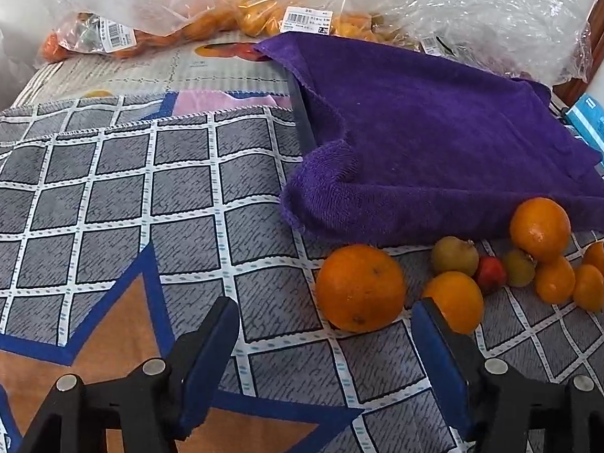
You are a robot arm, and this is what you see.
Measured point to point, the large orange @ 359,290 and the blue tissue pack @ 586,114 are 0.49 m apart.
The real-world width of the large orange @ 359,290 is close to 0.04 m.
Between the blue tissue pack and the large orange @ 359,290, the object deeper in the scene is the blue tissue pack.
